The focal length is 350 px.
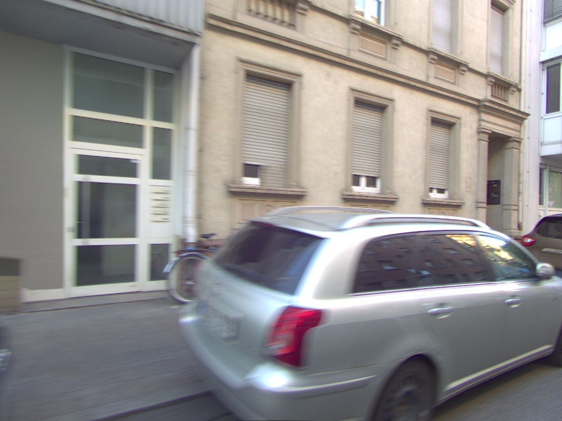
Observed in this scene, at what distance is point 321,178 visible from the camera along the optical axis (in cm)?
679

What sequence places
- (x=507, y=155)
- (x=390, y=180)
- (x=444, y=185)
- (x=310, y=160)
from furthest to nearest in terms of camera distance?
(x=507, y=155)
(x=444, y=185)
(x=390, y=180)
(x=310, y=160)

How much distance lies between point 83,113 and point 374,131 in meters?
5.68

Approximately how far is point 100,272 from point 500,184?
1103 centimetres

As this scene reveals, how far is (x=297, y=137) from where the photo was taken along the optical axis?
6539 millimetres

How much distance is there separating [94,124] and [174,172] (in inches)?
53.2

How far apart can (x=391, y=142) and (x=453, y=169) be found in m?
2.40

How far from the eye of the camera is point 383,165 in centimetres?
777

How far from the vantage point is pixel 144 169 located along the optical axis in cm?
542

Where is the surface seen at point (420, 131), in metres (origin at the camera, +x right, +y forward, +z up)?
(3.34, 8.36, 1.82)

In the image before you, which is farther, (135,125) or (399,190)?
(399,190)

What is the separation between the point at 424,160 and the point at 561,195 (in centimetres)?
772

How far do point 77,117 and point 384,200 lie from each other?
601 centimetres

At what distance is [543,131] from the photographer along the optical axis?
11.2 meters

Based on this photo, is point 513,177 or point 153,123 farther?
point 513,177

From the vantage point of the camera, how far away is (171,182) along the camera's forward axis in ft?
18.6

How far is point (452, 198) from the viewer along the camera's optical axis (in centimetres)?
882

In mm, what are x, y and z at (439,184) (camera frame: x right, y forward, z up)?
(4078, 8964, 657)

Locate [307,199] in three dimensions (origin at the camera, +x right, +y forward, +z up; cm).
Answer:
(50, 665, 21)

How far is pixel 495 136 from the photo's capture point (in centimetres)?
1069

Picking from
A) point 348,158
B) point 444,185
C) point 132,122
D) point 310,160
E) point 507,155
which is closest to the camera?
point 132,122

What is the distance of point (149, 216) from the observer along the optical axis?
5.50 metres

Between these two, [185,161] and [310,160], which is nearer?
[185,161]
